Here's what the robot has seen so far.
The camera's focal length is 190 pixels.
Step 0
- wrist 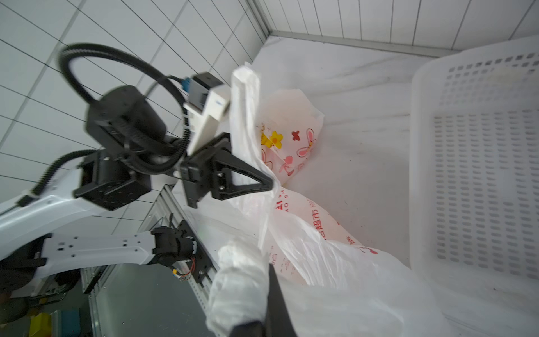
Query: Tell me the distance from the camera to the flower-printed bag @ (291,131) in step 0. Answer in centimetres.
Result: 42.9
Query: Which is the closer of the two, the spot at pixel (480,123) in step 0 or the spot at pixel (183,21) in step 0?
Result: spot at pixel (480,123) in step 0
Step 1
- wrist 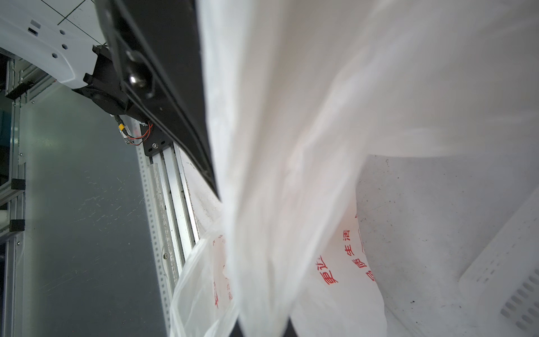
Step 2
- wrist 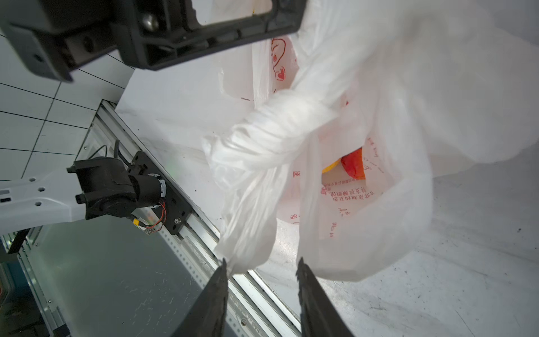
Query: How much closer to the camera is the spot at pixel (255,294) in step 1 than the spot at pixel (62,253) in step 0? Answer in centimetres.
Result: 28.6
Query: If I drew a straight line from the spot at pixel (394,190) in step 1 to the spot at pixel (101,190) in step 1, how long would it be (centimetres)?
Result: 59.8
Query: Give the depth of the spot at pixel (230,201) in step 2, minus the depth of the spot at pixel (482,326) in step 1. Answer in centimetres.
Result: -12.3
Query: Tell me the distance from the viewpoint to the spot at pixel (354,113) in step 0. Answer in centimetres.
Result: 48.0
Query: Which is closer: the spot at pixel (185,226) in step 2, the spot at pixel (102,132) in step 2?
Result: spot at pixel (185,226) in step 2
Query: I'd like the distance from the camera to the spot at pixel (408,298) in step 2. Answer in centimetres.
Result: 25.4
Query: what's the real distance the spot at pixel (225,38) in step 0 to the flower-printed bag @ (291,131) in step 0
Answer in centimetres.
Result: 47.5
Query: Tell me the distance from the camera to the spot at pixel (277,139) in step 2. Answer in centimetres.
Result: 7.2
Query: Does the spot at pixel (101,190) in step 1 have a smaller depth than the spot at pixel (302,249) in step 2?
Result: no
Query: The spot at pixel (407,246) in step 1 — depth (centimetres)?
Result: 25.6
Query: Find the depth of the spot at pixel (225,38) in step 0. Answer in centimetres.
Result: 67.4
